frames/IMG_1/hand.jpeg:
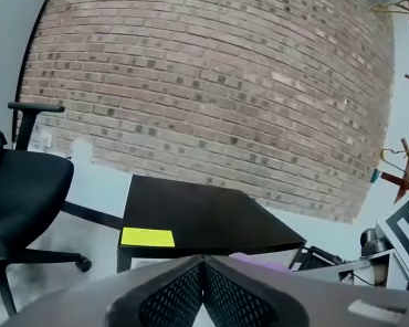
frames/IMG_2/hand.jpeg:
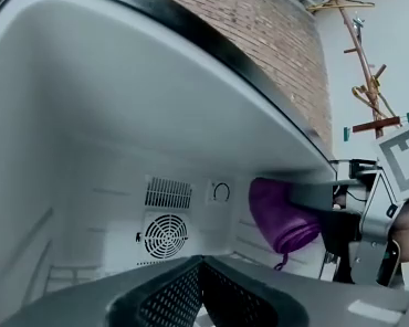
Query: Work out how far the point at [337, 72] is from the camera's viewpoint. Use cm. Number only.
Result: 124
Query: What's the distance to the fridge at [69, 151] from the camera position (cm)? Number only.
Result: 19
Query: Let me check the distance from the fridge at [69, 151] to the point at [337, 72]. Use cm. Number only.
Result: 196
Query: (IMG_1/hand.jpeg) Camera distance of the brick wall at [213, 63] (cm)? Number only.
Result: 80
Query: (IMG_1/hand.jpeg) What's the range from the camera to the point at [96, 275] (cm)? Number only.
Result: 54
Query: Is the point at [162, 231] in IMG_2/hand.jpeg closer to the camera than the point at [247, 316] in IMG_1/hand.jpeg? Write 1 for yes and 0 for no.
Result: 0
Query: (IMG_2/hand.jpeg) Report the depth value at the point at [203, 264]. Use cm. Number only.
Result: 9
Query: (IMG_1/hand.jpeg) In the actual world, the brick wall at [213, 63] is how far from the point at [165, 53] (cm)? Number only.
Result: 25
